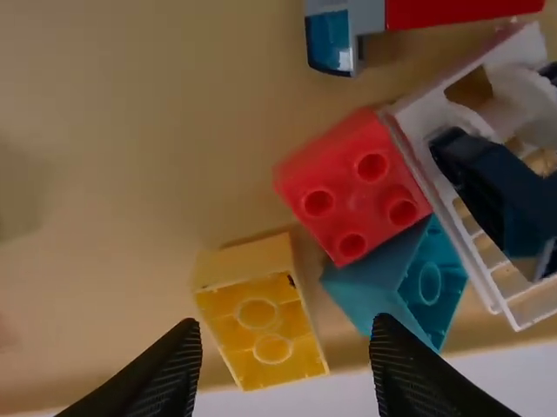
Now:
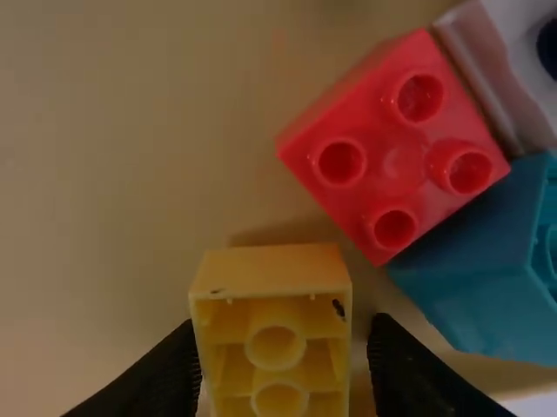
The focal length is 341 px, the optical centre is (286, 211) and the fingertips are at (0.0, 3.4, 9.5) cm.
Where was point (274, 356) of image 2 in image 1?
[260, 320]
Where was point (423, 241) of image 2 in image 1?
[369, 254]
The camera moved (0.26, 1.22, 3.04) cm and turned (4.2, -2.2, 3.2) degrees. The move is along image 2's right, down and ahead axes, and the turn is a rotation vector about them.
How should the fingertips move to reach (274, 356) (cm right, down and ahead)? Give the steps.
Match in image 1: (260, 320)
Lens distortion: small
Without the rotation = (260, 320) rotated by (-4.2, 2.2, -3.2) degrees = (280, 349)
Shift in y = 349 − 356 = -7 px, too small to triangulate
Estimated depth ≈ 7.2 cm
Right of the camera = (x − centre x) × depth / focal length = (274 − 286) × 7.2 / 341 = -0.3 cm
Down from the camera = (y − centre y) × depth / focal length = (356 − 211) × 7.2 / 341 = 3.1 cm
Offset = (right, down, depth) − fingertips = (-0.3, 3.1, 7.2) − (0.0, 3.4, 9.5) = (-0.3, -0.3, -2.3) cm
Is that point where the fingertips would close? maybe
